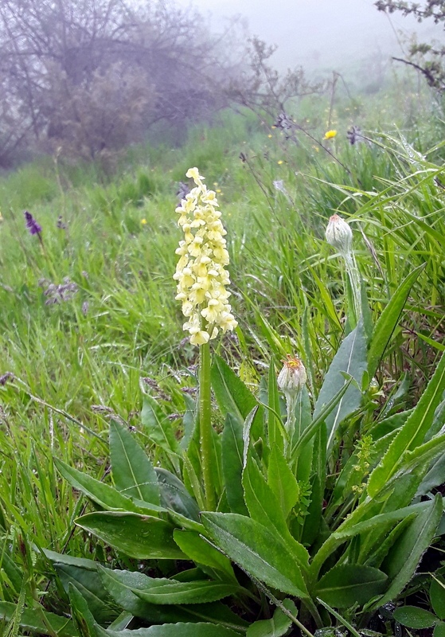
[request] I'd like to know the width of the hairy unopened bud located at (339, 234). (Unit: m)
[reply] 0.017
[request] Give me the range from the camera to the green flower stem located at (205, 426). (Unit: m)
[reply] 0.395
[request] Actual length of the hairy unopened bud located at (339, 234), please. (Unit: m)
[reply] 0.027
